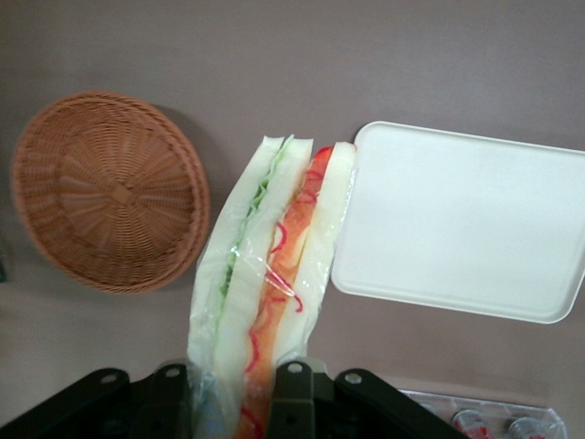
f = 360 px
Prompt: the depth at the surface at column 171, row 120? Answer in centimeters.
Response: 52.9 cm

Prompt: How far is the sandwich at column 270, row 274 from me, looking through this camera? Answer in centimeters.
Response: 12.3 cm

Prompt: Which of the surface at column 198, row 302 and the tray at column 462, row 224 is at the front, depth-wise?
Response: the surface at column 198, row 302

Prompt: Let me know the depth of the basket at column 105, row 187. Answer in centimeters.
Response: 55.0 cm

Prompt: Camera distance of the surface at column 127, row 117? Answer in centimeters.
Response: 50.3 cm

